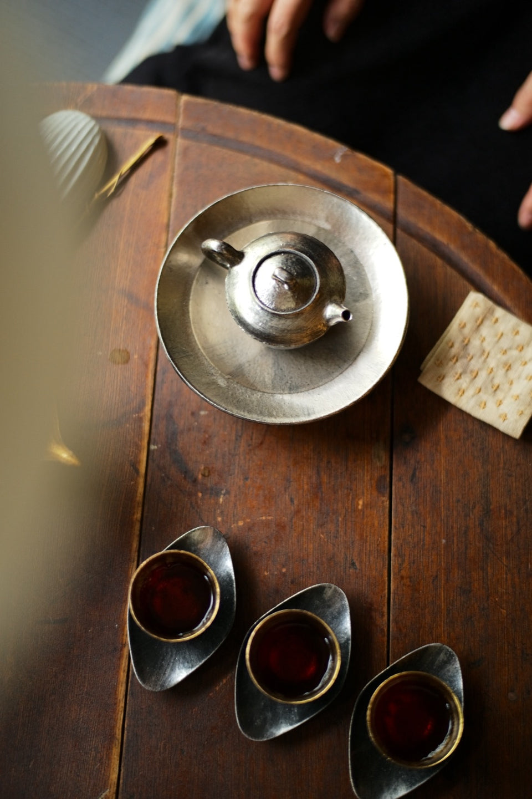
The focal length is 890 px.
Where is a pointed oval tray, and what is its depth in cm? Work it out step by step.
Location: (193, 651)
Edge pixels: (152, 690), (225, 541)
Apparent size = sqrt((225 - 152)^2 + (690 - 541)^2) = 166 px
Actual size ≈ 12.6 cm
Depth = focal length * actual size / apparent size = 890 * 12.6 / 166 = 67.6 cm
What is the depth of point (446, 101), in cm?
90.5
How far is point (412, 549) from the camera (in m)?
0.716
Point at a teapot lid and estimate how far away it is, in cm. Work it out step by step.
Location: (285, 281)
Edge pixels: (254, 290), (316, 273)
Apparent size = sqrt((316 - 254)^2 + (290 - 273)^2) = 64 px
Actual size ≈ 4.9 cm
Depth = focal length * actual size / apparent size = 890 * 4.9 / 64 = 68.1 cm
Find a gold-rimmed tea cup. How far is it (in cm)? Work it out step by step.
Location: (414, 719)
Edge pixels: (381, 682), (448, 757)
Apparent size = sqrt((448 - 381)^2 + (757 - 682)^2) = 101 px
Actual size ≈ 7.4 cm
Depth = focal length * actual size / apparent size = 890 * 7.4 / 101 = 65.2 cm
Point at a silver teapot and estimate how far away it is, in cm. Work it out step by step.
Location: (282, 287)
Edge pixels: (201, 248), (350, 319)
Apparent size = sqrt((350 - 201)^2 + (319 - 248)^2) = 165 px
Actual size ≈ 12.6 cm
Depth = focal length * actual size / apparent size = 890 * 12.6 / 165 = 68.0 cm
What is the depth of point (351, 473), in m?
0.729
